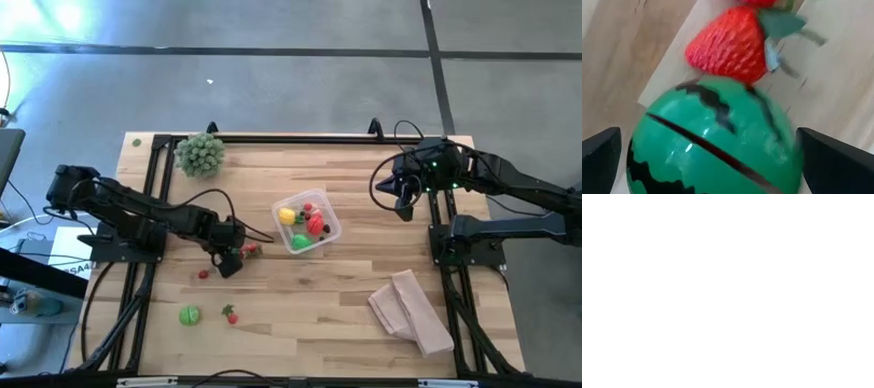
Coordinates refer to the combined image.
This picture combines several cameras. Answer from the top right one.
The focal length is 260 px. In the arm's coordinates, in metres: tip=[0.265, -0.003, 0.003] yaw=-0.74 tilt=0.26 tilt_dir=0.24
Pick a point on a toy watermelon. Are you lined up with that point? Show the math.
Toy watermelon: pixel (713, 153)
Spot straight below the gripper: (714, 141)
Error right in the image ≈ -0.009 m
Error up in the image ≈ 0.007 m (as if seen from straight overhead; perspective puts the point's pixel below the landing spot)
Image right, in the arm's axes = (cos(yaw), sin(yaw)) = (cos(-0.74), sin(-0.74)) = (0.738, -0.674)
Image up, in the arm's axes = (-sin(yaw), cos(yaw)) = (0.674, 0.738)
Move = error right * image right + error up * image up = -0.009 * (0.738, -0.674) + 0.007 * (0.674, 0.738) = (-0.002, 0.011) m
Goal = tip + move = (0.265, -0.003) + (-0.002, 0.011) = (0.263, 0.008) m
Distance to move = sqrt((-0.002)^2 + 0.011^2) = 0.011 m
Lined up (within 0.02 m)? 0.011 < 0.02, so yes
